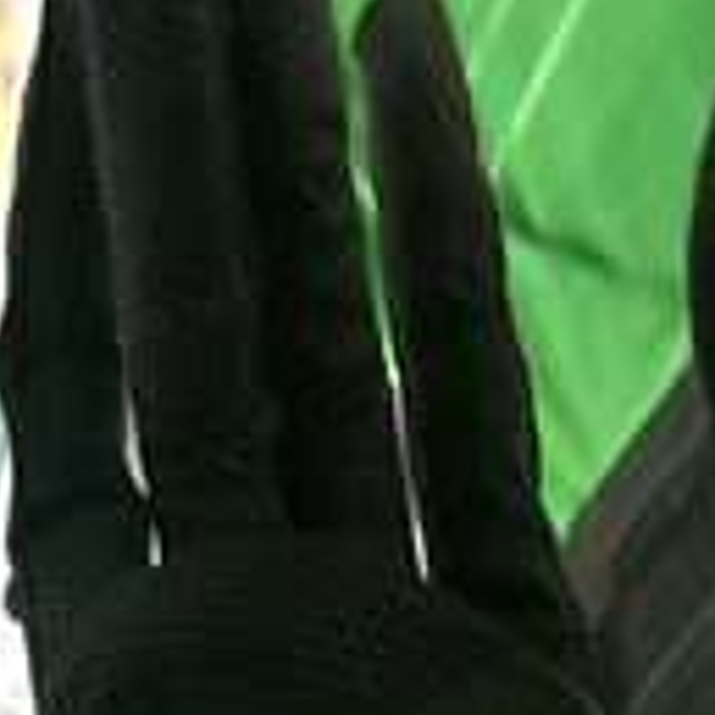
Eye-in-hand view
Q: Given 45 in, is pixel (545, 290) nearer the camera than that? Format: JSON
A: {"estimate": false}
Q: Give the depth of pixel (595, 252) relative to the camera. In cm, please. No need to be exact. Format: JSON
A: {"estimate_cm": 140}
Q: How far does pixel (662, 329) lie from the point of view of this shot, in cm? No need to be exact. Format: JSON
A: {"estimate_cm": 143}
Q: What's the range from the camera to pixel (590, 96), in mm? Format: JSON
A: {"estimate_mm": 1306}
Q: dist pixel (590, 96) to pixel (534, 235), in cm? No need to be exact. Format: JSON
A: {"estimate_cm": 20}
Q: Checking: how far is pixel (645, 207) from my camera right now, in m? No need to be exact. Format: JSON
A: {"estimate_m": 1.36}
